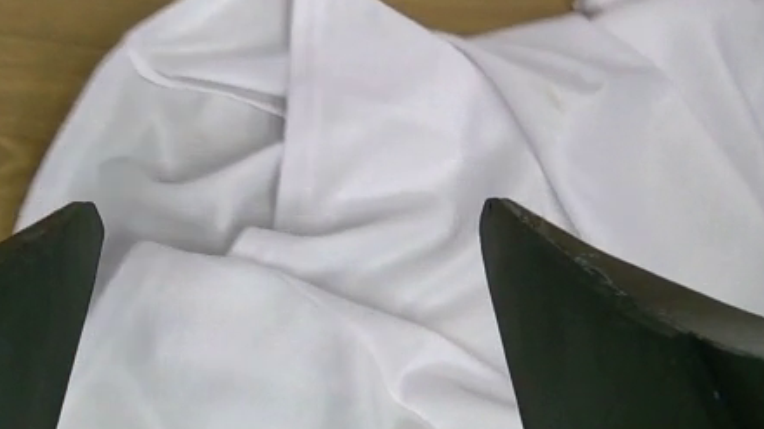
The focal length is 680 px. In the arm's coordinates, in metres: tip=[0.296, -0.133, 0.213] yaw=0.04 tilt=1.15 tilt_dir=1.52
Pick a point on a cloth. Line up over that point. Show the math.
Cloth: pixel (287, 150)
Where the gripper would land: (218, 260)
Offset right in the image ≈ 0.036 m
Offset up in the image ≈ 0.059 m
Image right, in the arm's axes = (cos(yaw), sin(yaw)) = (cos(0.04), sin(0.04)) = (0.999, 0.040)
Image up, in the arm's axes = (-sin(yaw), cos(yaw)) = (-0.040, 0.999)
Move = offset right * image right + offset up * image up = 0.036 * (0.999, 0.040) + 0.059 * (-0.040, 0.999) = (0.034, 0.060) m
Target = tip + move = (0.296, -0.133) + (0.034, 0.060) = (0.330, -0.073) m
Length of the move = sqrt(0.034^2 + 0.060^2) = 0.069 m
Lined up already (within 0.02 m)? 0.069 >= 0.02, so no
